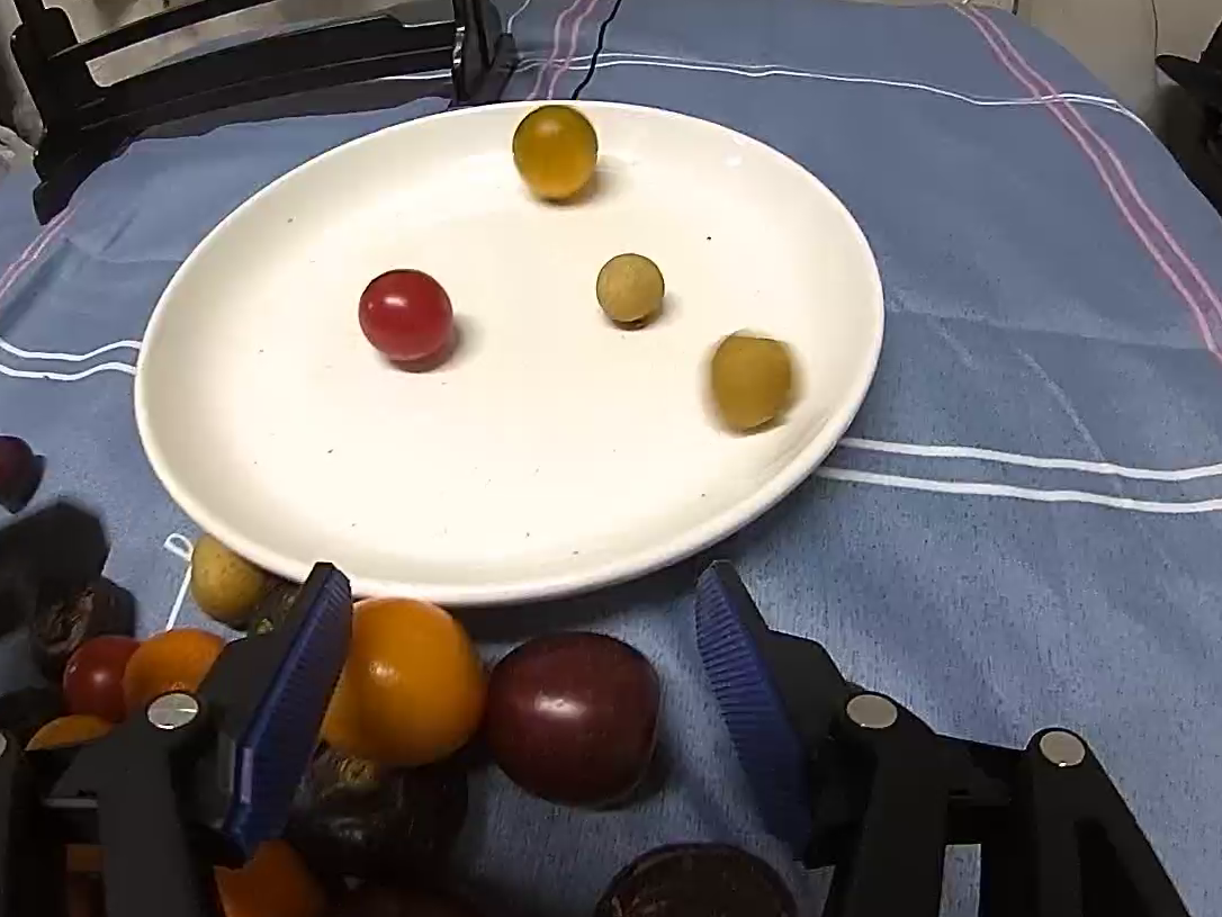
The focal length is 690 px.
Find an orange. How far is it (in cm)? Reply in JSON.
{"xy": [406, 702], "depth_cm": 11.8}
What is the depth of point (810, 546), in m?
0.174
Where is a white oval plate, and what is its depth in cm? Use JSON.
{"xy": [563, 458], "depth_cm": 20.1}
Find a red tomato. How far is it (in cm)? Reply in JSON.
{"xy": [406, 316], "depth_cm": 21.9}
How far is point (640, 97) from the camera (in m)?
0.383
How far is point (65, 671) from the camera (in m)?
0.149
